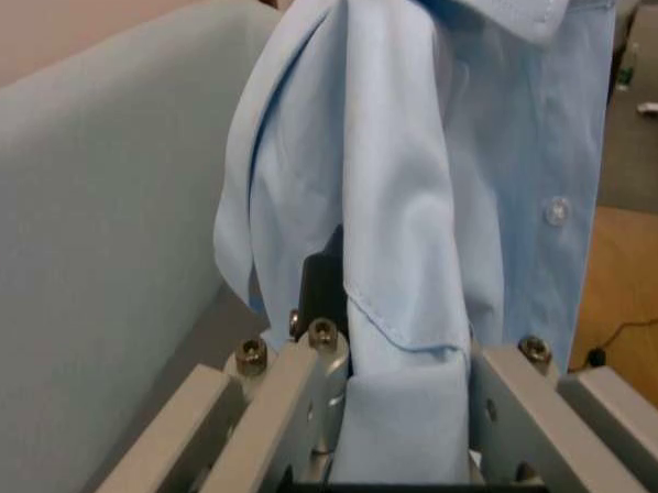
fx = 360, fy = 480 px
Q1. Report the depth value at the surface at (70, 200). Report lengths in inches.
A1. 19.5 inches

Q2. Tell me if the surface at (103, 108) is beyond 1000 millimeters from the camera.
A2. no

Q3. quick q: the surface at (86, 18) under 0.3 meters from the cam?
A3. no

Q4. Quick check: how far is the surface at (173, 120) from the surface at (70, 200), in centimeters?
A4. 19.9 centimeters

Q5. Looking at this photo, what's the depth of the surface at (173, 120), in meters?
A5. 0.631 meters

